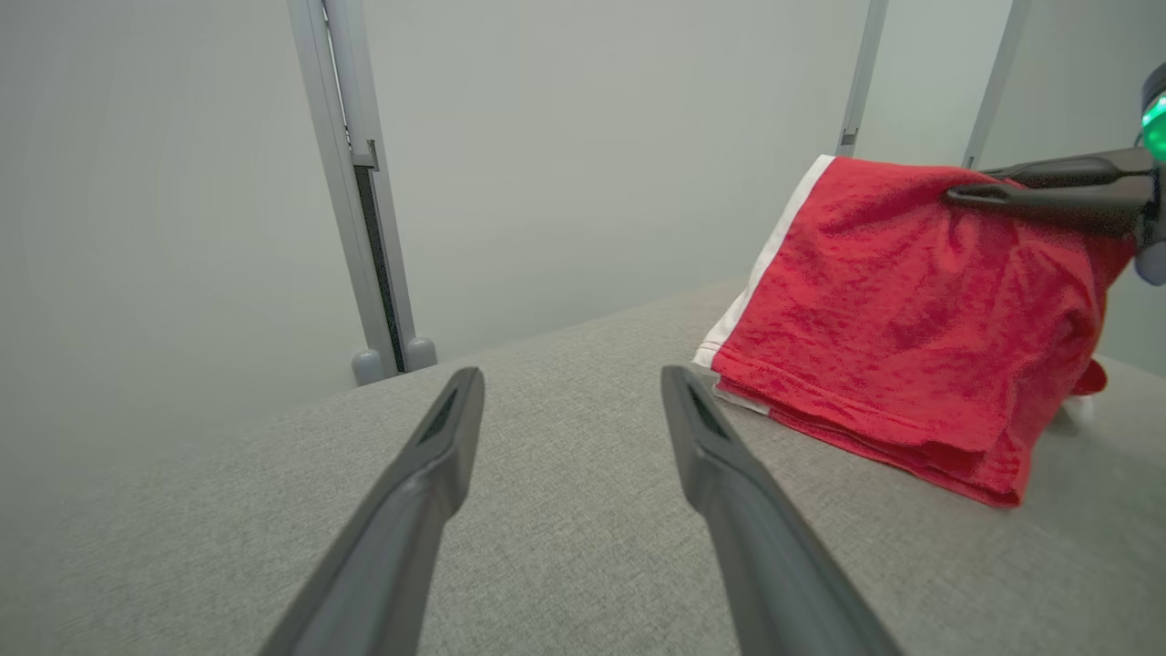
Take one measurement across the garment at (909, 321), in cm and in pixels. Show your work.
Actual span: about 16.7 cm
Endpoints: (850, 451), (978, 173)
Span in the image = sqrt((978 - 850)^2 + (451 - 173)^2) = 306 px
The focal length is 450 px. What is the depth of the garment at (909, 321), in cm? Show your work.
Depth = focal length * actual span / span in the image = 450 * 16.7 / 306 = 24.6 cm
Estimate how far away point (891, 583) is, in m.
0.183
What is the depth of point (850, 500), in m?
0.223
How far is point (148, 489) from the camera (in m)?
0.229
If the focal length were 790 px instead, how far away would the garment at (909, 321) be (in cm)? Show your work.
Depth = focal length * actual span / span in the image = 790 * 16.7 / 306 = 43.1 cm
